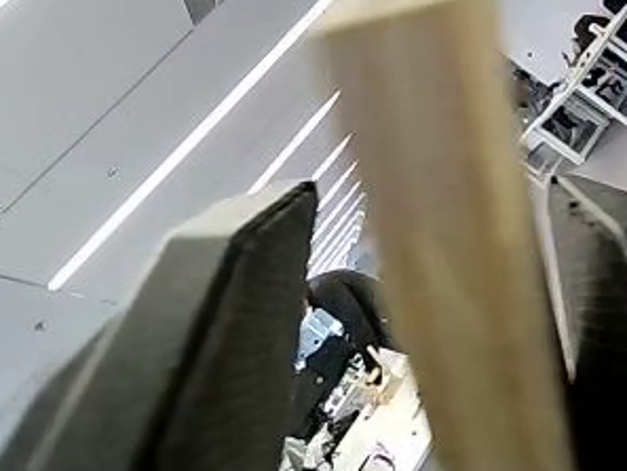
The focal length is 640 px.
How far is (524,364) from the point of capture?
3.04 inches

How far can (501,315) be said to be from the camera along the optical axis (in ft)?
0.247

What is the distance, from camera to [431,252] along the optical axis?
0.075 meters

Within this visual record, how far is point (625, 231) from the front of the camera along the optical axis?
0.231 feet

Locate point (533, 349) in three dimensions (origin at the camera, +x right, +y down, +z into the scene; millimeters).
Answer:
(27, 14, 77)

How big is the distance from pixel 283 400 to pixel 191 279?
1.10 inches

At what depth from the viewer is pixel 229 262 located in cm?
7.6

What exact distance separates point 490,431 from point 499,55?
47 millimetres

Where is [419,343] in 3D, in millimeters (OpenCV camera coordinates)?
(13, 13, 80)

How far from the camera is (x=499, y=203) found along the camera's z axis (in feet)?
0.236

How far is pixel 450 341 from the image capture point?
0.078 metres

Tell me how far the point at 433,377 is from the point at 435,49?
40 millimetres

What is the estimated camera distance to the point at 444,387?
81 mm

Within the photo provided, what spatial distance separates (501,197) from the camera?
0.072m

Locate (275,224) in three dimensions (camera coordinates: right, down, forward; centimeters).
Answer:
(-0.5, -0.2, 8.7)
